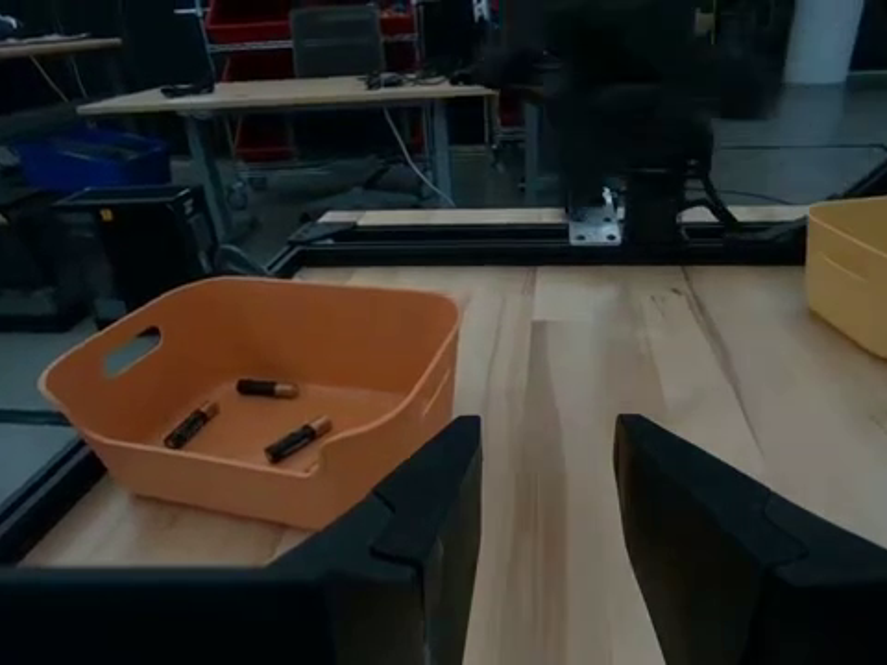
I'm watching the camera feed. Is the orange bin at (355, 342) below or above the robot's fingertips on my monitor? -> Above.
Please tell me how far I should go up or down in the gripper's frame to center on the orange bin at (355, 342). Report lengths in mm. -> Down 80 mm.
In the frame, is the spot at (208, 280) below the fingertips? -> No.
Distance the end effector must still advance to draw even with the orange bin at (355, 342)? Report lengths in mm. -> 268 mm.
